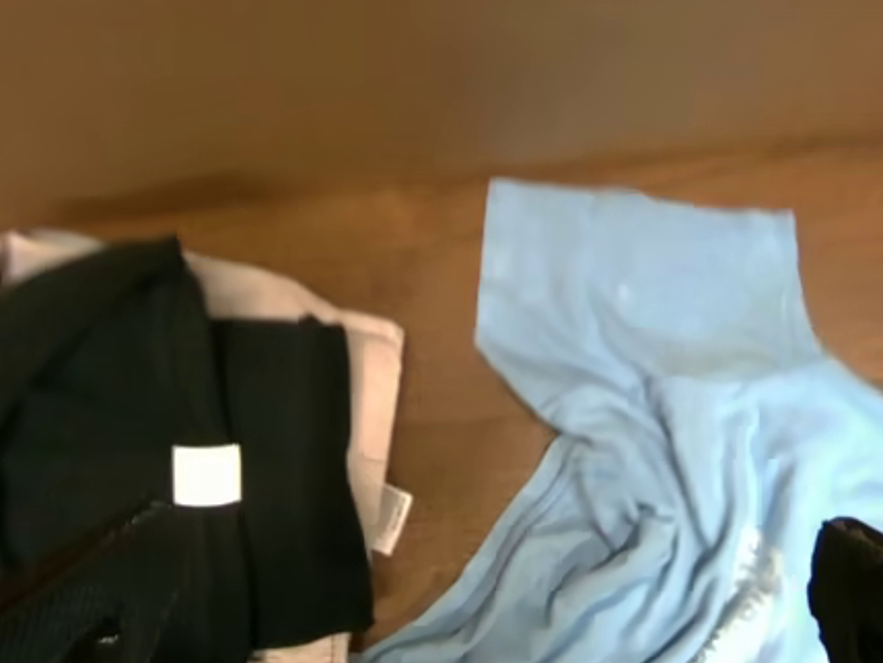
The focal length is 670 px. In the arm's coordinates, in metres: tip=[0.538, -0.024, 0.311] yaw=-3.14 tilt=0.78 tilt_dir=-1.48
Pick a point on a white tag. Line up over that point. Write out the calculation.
White tag: pixel (206, 476)
Where the gripper would land: (538, 530)
Error right in the picture ≈ -0.151 m
Error up in the picture ≈ 0.021 m
Picture right, in the arm's axes = (cos(yaw), sin(yaw)) = (cos(-3.14), sin(-3.14)) = (-1.000, -0.002)
Picture up, in the arm's axes = (-sin(yaw), cos(yaw)) = (0.002, -1.000)
Move = error right * picture right + error up * picture up = -0.151 * (-1.000, -0.002) + 0.021 * (0.002, -1.000) = (0.151, -0.021) m
Goal = tip + move = (0.538, -0.024) + (0.151, -0.021) = (0.689, -0.045) m
Distance to move = sqrt(0.151^2 + (-0.021)^2) = 0.152 m
Lined up before moving (within 0.02 m)? 0.152 >= 0.02, so no
